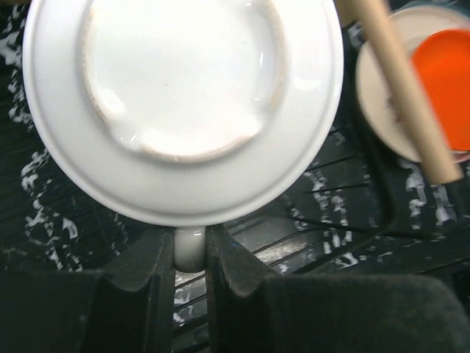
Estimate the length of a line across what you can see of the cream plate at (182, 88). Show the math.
True span ≈ 9.9 cm
Edge pixels: (32, 113), (334, 113)
Apparent span = 334 - 32 = 302 px
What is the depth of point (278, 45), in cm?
9.5
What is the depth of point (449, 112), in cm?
39.6
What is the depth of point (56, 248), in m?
0.35
